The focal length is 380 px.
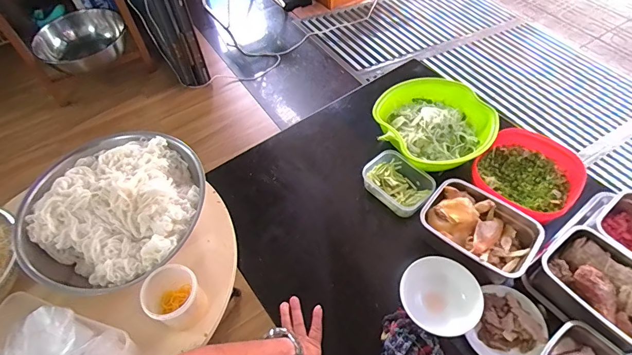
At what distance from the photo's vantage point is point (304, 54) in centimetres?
211.5

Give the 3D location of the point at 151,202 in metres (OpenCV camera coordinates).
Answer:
(-0.312, 0.047, 0.727)

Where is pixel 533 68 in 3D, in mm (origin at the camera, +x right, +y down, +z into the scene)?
(1228, -616, 2167)

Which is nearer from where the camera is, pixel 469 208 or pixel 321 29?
pixel 469 208

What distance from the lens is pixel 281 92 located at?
199.7 centimetres

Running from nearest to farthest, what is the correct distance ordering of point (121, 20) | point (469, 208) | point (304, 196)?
point (469, 208)
point (304, 196)
point (121, 20)

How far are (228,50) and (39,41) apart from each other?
1043 millimetres

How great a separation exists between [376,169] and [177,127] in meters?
1.230

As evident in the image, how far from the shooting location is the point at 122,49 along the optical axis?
1.849m

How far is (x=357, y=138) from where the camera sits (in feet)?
3.237

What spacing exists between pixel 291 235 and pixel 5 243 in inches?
21.18

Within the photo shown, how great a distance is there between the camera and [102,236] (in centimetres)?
70.8

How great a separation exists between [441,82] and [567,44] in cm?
171.3

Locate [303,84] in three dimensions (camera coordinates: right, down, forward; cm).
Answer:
(-6.5, -47.8, 197.0)

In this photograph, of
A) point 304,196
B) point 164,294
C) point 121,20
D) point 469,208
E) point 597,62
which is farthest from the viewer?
point 597,62

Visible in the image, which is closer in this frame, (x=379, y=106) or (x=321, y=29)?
(x=379, y=106)

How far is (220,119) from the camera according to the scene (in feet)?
6.194

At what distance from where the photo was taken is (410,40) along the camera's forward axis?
2.343 meters

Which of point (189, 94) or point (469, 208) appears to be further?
point (189, 94)

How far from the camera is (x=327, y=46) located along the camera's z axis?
2167mm

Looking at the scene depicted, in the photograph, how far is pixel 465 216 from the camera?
765mm

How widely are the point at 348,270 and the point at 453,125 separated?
44.0 cm

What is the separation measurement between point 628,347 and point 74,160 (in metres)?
1.098
